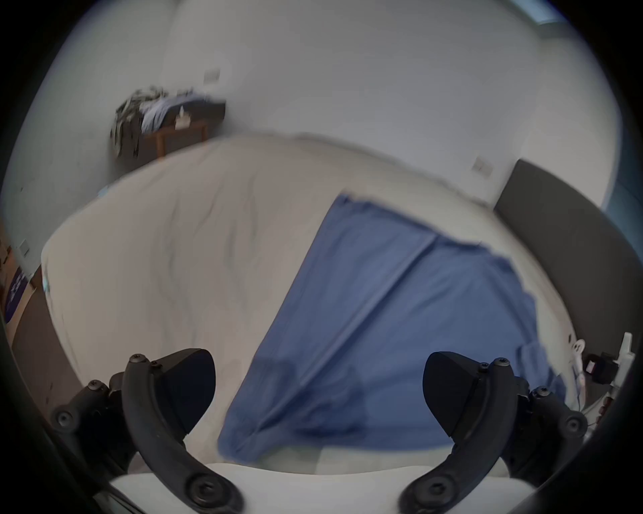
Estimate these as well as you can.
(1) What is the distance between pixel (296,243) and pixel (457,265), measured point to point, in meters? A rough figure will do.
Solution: Just about 0.40 m.
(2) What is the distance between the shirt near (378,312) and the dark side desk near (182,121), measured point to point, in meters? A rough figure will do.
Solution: Just about 1.26 m.
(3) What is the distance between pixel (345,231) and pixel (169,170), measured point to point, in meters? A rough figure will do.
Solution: Just about 0.67 m.
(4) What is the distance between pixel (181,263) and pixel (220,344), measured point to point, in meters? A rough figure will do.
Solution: Just about 0.16 m.
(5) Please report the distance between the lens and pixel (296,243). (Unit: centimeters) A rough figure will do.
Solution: It's roughly 34 cm from the lens.
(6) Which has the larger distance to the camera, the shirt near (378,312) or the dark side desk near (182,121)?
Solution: Farther: the dark side desk
